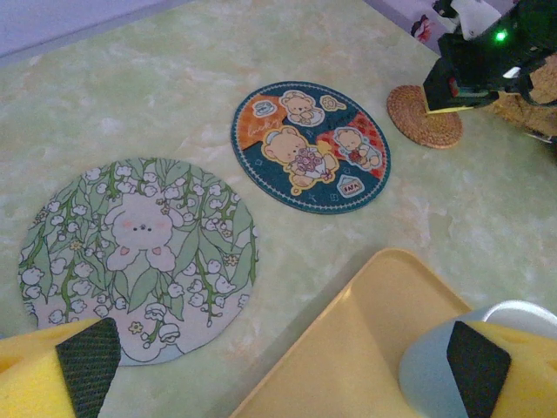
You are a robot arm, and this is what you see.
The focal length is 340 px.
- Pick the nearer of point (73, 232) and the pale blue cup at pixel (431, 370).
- Pretty sure it's the pale blue cup at pixel (431, 370).
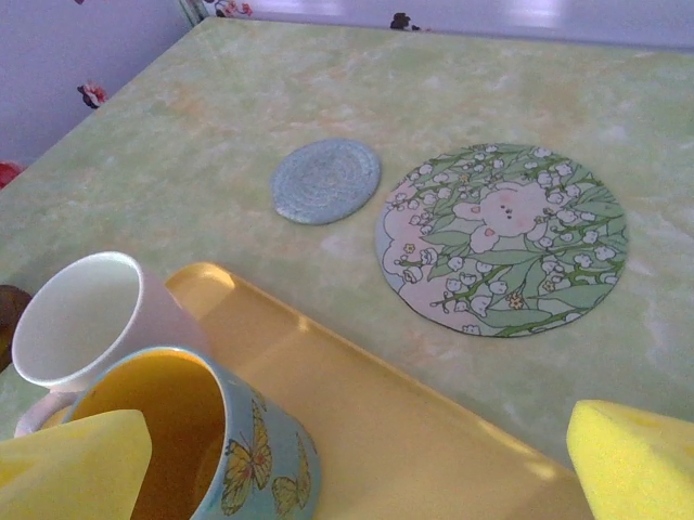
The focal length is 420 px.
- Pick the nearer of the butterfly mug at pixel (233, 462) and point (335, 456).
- Pretty sure it's the butterfly mug at pixel (233, 462).
